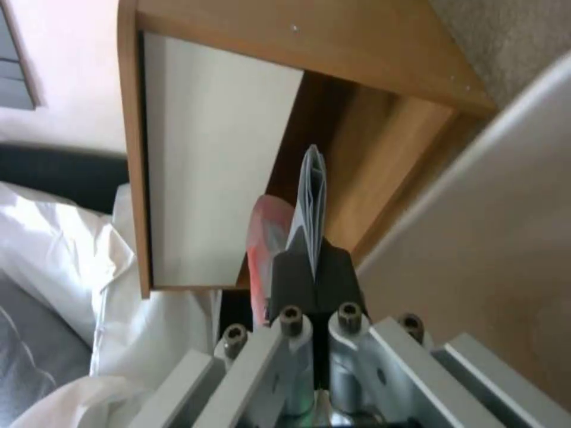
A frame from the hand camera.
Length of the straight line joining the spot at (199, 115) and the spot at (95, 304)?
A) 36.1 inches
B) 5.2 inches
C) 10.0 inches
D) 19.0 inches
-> D) 19.0 inches
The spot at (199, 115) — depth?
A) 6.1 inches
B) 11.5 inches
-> B) 11.5 inches
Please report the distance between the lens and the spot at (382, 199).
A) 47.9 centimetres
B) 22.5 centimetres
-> A) 47.9 centimetres
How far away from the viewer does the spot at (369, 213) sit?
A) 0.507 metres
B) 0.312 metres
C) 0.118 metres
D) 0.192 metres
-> A) 0.507 metres
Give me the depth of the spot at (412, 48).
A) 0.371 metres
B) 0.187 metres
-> A) 0.371 metres
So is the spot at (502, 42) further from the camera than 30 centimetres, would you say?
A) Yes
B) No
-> A) Yes
